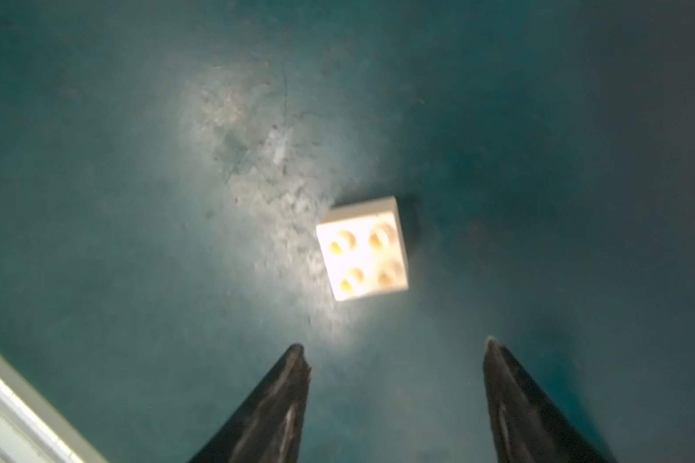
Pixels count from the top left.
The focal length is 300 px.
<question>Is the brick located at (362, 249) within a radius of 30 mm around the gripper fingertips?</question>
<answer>no</answer>
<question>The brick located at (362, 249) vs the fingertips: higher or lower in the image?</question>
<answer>higher</answer>
